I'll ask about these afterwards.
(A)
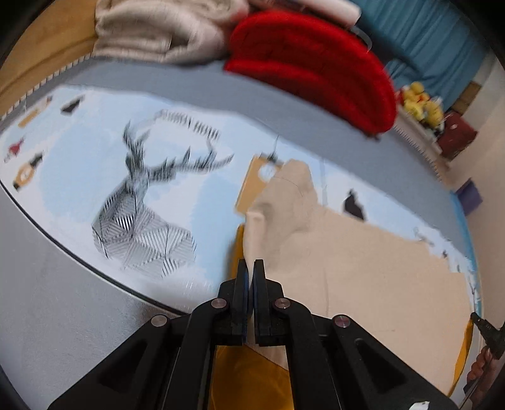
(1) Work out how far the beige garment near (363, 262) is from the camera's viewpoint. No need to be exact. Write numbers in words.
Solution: Two hundred nineteen millimetres
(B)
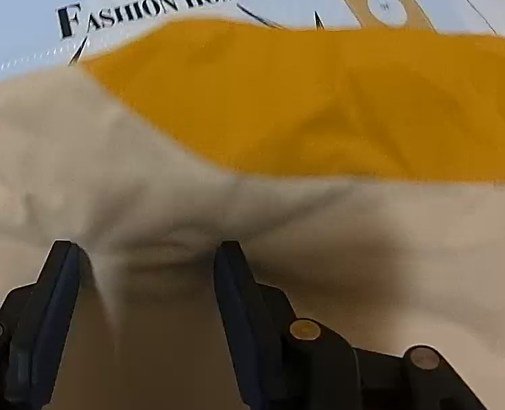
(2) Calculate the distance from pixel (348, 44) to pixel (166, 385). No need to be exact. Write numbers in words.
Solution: One hundred seventeen millimetres
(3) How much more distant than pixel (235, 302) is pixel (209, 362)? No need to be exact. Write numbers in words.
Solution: Twenty-seven millimetres
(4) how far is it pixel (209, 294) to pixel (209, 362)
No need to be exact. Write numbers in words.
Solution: Twenty-three millimetres
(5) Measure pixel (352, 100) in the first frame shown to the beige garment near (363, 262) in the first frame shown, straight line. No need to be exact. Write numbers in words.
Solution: Four hundred ninety-one millimetres
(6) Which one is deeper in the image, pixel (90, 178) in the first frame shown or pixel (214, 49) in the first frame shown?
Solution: Pixel (214, 49) in the first frame shown
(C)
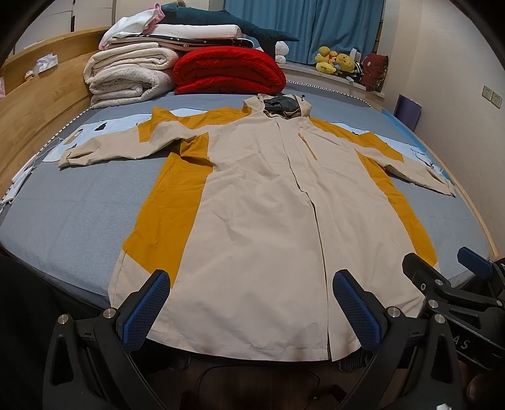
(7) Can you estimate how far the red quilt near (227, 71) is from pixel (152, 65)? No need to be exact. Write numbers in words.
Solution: Four hundred eight millimetres
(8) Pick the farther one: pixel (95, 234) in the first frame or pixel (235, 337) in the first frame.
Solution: Pixel (95, 234) in the first frame
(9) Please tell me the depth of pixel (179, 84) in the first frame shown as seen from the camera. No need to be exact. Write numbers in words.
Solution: Three hundred fifty millimetres
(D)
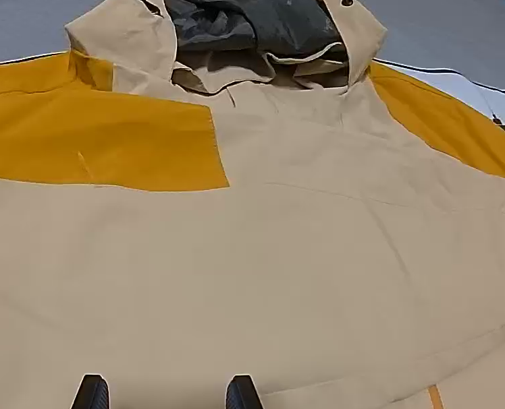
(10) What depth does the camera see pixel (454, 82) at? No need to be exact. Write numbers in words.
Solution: Four hundred fifty-four millimetres
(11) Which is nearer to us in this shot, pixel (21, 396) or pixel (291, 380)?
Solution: Pixel (21, 396)
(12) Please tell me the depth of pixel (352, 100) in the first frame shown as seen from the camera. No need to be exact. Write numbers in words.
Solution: Four hundred fifty-two millimetres
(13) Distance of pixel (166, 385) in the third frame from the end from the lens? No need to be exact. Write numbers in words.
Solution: One hundred twenty millimetres
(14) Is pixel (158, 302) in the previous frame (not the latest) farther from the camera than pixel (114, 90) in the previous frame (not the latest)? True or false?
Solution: False
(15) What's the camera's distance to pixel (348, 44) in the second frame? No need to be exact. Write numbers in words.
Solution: One hundred seventeen millimetres
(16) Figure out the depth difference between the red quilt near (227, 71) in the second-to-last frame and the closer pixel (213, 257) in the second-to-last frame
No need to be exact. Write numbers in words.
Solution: Four hundred eighty-seven millimetres
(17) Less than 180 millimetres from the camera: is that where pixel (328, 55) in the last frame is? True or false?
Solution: False
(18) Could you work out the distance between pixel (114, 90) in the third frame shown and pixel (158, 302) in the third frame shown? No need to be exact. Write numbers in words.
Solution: One thousand two hundred three millimetres
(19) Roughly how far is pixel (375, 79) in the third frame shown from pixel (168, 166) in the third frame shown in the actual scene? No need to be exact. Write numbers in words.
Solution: One thousand six hundred seventy millimetres
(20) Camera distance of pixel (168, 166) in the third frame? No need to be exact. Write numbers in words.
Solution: Three hundred ninety-five millimetres
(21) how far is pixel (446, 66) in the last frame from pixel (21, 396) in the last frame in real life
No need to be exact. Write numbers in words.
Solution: Five hundred fifty-nine millimetres
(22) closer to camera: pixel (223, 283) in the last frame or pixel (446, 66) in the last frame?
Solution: Pixel (223, 283) in the last frame
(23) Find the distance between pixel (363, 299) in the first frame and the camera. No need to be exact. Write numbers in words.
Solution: One hundred ninety-four millimetres
